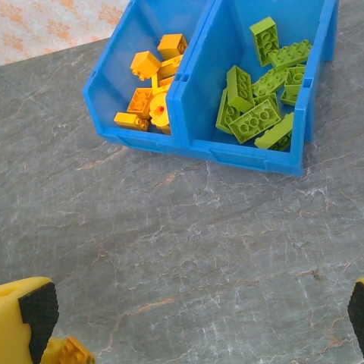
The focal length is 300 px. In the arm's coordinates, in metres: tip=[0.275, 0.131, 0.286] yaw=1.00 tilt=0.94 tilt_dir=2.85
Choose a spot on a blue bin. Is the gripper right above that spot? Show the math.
Blue bin: pixel (206, 148)
Going straight down, the gripper lands at: (290, 308)
Error right in the image ≈ -0.074 m
Error up in the image ≈ 0.187 m
Image right, in the arm's axes = (cos(yaw), sin(yaw)) = (cos(1.00), sin(1.00)) = (0.540, 0.841)
Image up, in the arm's axes = (-sin(yaw), cos(yaw)) = (-0.841, 0.540)
Move = error right × image right + error up × image up = -0.074 × (0.540, 0.841) + 0.187 × (-0.841, 0.540) = (-0.197, 0.039) m
Target = tip + move = (0.275, 0.131) + (-0.197, 0.039) = (0.078, 0.170) m
Distance to move = √((-0.197)² + 0.039²) = 0.201 m
Lined up (within 0.02 m)? 0.201 ≥ 0.02, so no
